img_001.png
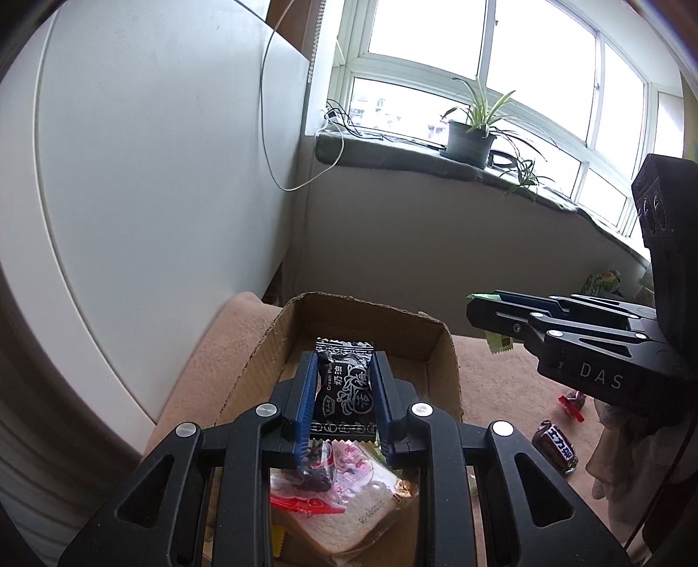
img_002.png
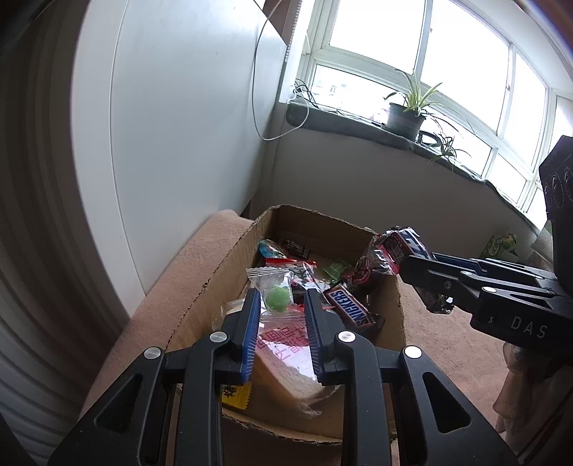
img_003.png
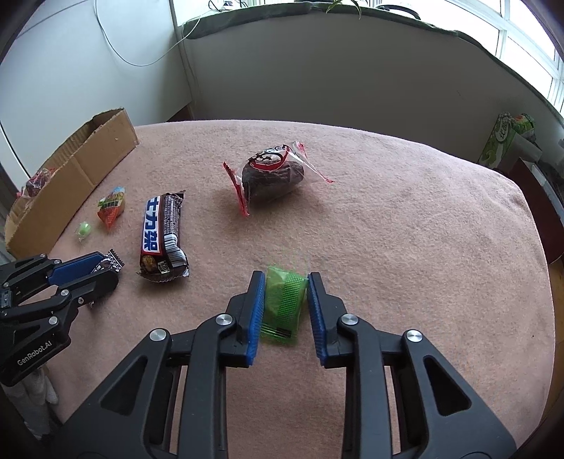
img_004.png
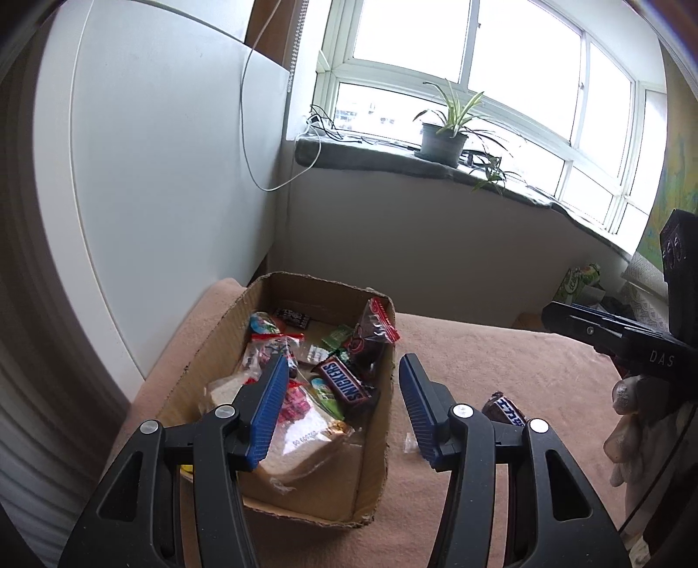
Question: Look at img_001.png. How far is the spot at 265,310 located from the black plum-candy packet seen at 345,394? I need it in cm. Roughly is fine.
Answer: 27 cm

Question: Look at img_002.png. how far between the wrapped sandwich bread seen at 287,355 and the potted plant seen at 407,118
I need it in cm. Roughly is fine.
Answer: 81 cm

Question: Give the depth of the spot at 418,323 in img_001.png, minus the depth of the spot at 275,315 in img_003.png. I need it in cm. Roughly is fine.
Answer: 16 cm

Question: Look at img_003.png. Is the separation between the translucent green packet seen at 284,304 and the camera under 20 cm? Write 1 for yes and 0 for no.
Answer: 1

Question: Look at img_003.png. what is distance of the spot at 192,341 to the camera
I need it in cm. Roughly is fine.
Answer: 6 cm

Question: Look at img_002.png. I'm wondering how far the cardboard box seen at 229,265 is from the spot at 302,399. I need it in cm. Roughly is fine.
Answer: 14 cm

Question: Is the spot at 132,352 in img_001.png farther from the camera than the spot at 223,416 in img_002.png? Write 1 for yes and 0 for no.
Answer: 1

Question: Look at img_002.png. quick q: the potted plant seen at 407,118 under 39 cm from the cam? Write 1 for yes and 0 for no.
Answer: 0

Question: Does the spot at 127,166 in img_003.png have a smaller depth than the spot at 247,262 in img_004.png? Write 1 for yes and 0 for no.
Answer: 1

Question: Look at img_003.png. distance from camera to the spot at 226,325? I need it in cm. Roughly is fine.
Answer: 8 cm

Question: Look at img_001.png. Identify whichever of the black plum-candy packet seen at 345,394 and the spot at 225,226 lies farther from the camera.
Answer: The spot at 225,226

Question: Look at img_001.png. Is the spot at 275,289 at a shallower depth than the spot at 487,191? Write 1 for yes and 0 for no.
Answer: 0

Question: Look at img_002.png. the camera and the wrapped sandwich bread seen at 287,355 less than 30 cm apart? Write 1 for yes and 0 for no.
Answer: 1

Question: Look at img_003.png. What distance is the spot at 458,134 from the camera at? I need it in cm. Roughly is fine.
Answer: 51 cm

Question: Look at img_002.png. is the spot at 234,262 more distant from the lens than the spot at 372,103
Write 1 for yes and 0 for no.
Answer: 0

